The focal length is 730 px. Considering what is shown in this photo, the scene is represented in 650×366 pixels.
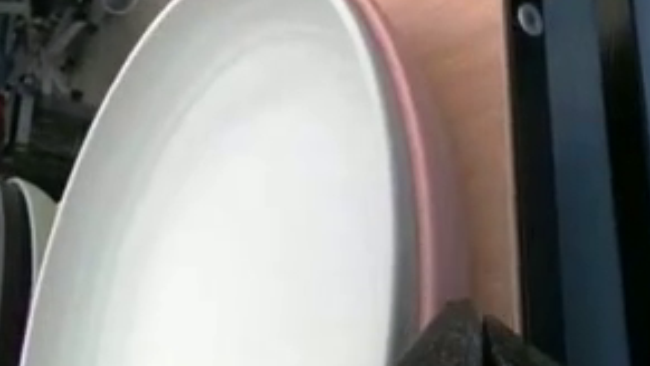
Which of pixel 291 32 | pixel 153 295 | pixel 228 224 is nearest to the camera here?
pixel 291 32

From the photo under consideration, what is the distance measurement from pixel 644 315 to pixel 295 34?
110mm

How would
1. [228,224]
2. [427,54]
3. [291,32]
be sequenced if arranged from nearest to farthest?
[427,54] < [291,32] < [228,224]

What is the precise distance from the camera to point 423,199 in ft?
0.41

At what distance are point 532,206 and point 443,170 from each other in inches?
0.80

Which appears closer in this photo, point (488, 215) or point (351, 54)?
point (488, 215)

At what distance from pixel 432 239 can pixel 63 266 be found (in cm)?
17.6

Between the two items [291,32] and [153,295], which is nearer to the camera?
[291,32]

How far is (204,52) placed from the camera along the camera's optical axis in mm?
223

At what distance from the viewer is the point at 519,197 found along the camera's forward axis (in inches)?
5.40

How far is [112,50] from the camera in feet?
11.87

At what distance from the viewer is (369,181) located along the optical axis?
163 millimetres

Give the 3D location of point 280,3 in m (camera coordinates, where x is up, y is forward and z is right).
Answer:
(0.047, 0.191, -0.011)

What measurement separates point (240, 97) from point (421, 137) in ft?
0.32

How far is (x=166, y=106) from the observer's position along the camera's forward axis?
0.787 feet

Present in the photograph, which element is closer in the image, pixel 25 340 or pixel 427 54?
pixel 427 54

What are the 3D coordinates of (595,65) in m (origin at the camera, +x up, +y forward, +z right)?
(0.028, 0.168, 0.065)

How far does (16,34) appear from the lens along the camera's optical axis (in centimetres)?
389.6

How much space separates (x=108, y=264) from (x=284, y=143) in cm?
9.7

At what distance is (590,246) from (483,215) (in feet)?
0.12

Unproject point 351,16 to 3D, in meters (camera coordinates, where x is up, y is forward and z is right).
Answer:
(0.033, 0.146, 0.006)

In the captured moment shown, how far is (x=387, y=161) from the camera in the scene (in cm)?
12.5

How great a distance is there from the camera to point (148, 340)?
243mm
